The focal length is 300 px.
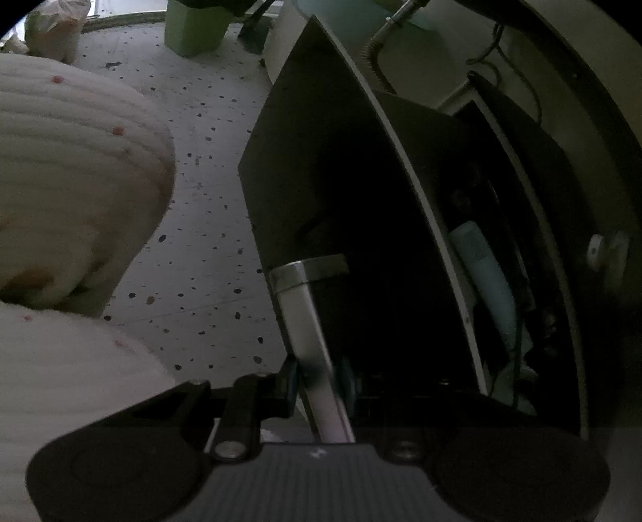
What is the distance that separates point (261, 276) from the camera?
704 millimetres

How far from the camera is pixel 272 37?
2.429 feet

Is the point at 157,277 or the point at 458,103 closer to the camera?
the point at 458,103

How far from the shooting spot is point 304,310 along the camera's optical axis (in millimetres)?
131

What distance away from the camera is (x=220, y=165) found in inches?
28.54

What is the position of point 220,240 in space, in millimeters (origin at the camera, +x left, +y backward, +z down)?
(243, -680, -123)

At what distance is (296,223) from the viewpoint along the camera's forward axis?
0.183 metres

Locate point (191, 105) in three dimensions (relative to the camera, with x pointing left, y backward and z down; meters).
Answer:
(0.404, -0.727, -0.576)

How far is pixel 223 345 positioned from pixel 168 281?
188 mm

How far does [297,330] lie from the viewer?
13.4 cm

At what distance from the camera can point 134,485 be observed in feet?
0.131

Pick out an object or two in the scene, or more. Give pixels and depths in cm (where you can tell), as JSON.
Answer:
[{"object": "metal drawer handle", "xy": [309, 321], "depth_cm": 13.0}, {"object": "teal tube", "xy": [486, 281]}]

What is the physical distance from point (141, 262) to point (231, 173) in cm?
33.8

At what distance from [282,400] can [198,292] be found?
0.599 metres

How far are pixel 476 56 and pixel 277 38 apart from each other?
637 millimetres

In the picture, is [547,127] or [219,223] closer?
[547,127]

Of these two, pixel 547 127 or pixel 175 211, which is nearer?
pixel 547 127

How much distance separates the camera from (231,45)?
2.807 ft
